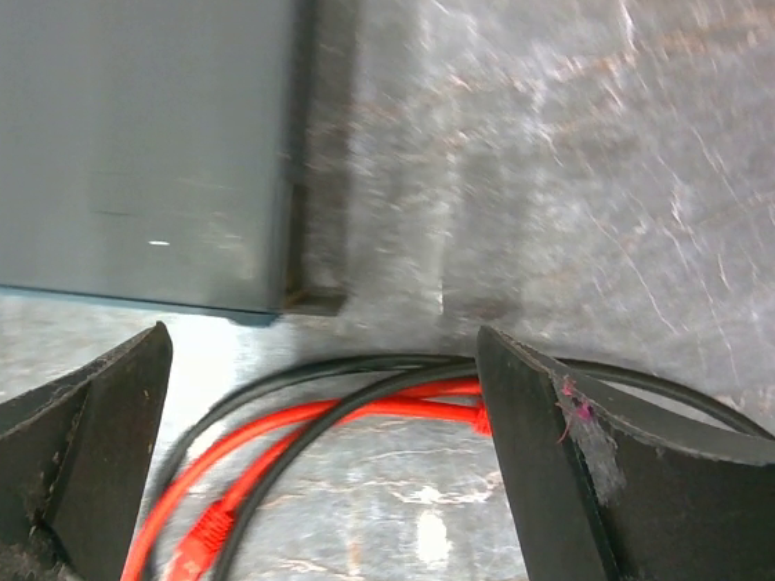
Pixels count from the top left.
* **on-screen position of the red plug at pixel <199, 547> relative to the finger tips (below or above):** below
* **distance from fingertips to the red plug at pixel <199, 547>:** 11.2 centimetres
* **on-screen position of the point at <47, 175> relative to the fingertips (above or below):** above
